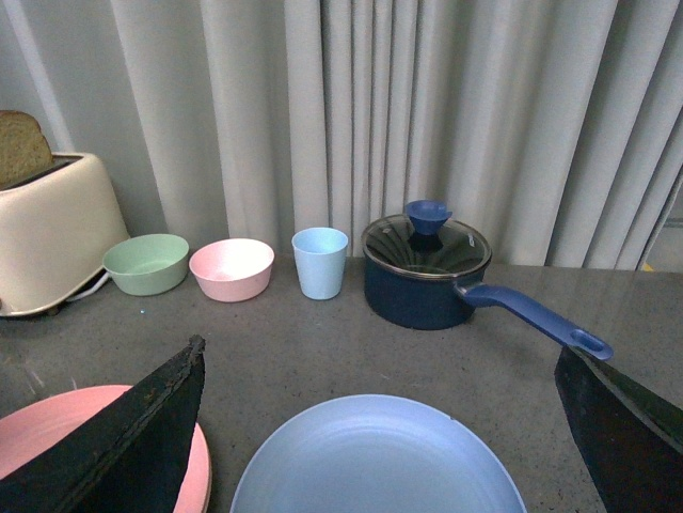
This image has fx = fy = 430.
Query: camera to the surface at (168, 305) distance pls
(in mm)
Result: 579
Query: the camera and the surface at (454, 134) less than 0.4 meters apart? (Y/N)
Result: N
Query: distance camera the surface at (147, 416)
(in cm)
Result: 7.4
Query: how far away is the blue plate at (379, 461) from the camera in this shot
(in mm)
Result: 376
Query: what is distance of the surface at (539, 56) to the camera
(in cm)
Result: 55.9
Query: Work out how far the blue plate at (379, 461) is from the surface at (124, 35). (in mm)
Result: 571
